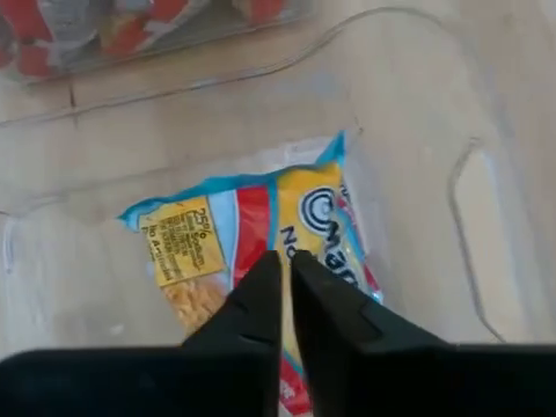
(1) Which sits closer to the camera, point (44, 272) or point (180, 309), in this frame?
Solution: point (180, 309)
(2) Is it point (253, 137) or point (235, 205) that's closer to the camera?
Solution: point (235, 205)
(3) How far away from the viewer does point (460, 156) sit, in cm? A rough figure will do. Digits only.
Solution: 22
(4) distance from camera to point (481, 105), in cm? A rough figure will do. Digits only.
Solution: 23
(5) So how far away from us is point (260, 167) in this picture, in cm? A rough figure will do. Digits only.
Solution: 22
